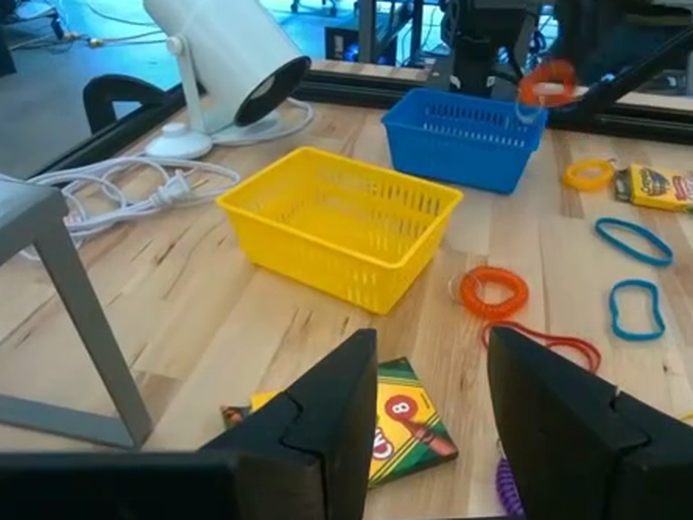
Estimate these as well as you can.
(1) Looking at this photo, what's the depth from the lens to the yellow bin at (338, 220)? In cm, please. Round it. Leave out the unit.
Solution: 45
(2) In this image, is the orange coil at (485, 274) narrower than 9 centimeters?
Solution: yes
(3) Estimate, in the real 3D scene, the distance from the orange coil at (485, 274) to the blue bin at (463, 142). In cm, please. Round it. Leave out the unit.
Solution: 15
